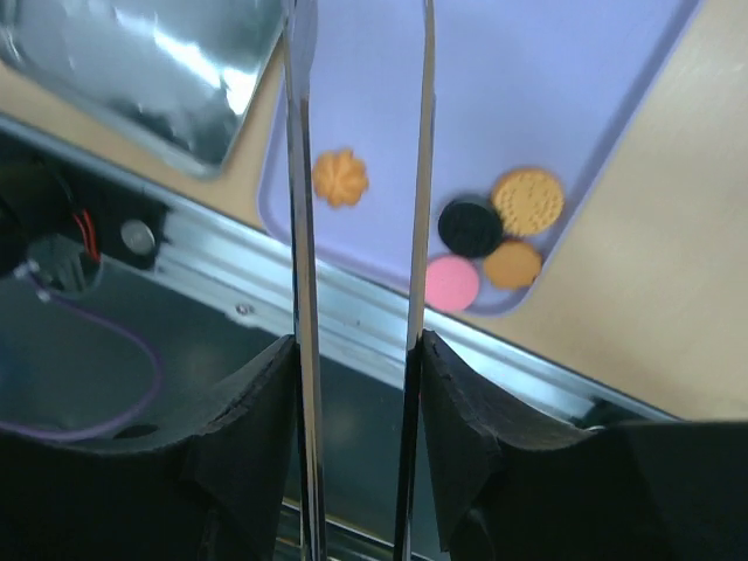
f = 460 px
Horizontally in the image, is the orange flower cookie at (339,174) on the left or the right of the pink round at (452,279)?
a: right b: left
b
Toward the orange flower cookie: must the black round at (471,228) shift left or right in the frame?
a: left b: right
a
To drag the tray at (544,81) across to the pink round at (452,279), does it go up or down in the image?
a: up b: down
b
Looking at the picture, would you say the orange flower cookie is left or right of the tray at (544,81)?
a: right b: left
b
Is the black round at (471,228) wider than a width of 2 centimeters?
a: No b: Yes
b
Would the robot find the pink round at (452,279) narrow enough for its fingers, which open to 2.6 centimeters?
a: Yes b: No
b
